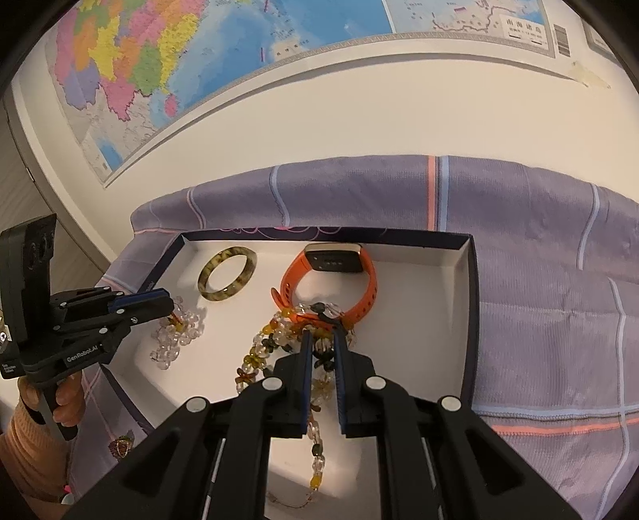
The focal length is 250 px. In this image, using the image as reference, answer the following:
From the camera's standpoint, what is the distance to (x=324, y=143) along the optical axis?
0.215 meters

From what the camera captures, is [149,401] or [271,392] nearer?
[271,392]

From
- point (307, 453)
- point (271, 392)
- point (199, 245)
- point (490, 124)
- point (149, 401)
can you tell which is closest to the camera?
point (271, 392)

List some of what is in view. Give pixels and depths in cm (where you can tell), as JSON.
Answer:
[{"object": "orange watch", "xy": [340, 276], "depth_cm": 18.0}, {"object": "slack amber bead necklace", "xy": [276, 344]}]

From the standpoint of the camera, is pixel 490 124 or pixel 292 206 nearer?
pixel 490 124

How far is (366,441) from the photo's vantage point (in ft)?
0.352

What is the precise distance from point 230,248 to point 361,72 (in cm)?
20.8

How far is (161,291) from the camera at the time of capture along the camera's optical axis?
18.4 cm

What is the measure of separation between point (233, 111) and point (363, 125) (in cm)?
14.6

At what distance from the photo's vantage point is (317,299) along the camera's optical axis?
0.174m

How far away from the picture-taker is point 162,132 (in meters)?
0.260

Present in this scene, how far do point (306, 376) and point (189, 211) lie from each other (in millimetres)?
365

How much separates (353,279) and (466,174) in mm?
131

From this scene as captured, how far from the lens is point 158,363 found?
0.182 meters

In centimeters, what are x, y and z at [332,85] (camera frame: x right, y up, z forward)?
(1.0, 16.5, 16.4)

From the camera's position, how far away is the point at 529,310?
0.114 m

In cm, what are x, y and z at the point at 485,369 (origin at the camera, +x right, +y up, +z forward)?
(9.4, -5.3, 10.9)

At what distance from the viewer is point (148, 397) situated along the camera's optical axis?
6.38 inches
